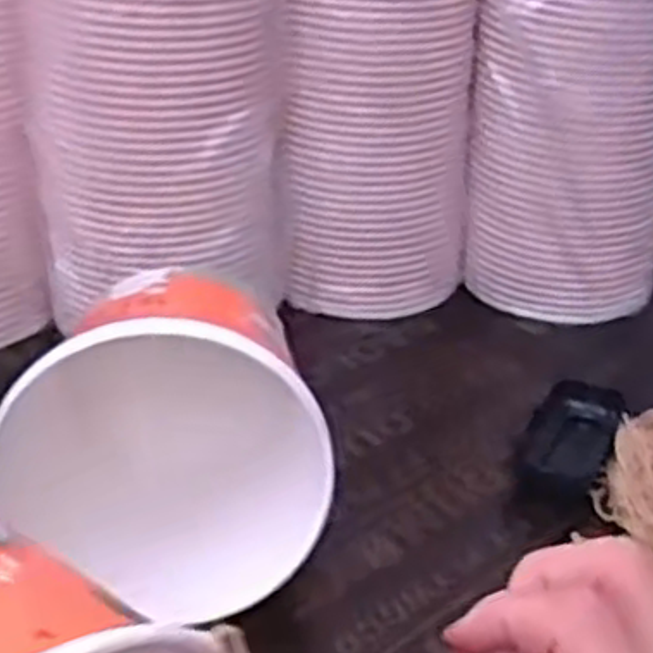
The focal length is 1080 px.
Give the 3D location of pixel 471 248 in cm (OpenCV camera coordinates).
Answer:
(11.8, -6.3, 87.6)

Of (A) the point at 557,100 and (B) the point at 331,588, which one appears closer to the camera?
(B) the point at 331,588

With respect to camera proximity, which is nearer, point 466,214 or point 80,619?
point 80,619

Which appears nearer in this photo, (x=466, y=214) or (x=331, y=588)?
(x=331, y=588)

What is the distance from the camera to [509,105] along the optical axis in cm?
80.1

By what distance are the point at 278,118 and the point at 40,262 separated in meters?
0.20

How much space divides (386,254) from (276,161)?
0.388 ft

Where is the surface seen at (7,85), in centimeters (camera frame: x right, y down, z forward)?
(-21.5, -16.4, 73.8)

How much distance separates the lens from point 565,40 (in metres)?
0.76

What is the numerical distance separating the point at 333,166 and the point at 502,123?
0.13 metres

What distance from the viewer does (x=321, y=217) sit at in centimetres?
85.0

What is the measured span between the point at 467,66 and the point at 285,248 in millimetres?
201

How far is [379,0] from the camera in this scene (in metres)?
0.77

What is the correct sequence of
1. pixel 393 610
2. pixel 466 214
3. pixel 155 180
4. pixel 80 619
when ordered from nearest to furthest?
1. pixel 80 619
2. pixel 393 610
3. pixel 155 180
4. pixel 466 214

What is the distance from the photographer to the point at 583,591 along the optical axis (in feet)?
1.01

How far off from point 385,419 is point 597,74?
294 millimetres

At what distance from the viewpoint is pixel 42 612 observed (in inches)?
9.38

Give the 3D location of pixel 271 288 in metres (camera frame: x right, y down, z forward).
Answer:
(-0.041, -0.029, 0.824)

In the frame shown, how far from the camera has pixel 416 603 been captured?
1.943 feet

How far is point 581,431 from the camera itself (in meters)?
0.72

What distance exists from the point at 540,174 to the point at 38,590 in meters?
0.63

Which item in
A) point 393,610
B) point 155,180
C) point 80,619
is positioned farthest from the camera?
point 155,180

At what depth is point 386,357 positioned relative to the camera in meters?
0.83
